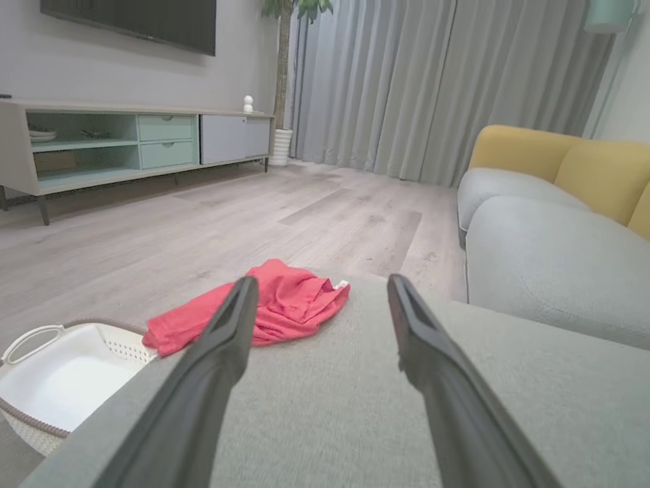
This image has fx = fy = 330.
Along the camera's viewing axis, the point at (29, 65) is 1.49 m out.
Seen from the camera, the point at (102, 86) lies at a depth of 1.83 m.
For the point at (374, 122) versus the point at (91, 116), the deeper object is the point at (374, 122).
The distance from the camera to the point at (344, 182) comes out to 3.13 m.
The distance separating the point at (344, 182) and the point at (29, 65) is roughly 2.27 m.
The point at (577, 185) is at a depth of 2.03 m.
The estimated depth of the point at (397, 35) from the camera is 3.35 m.
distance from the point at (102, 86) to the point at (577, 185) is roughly 2.85 m
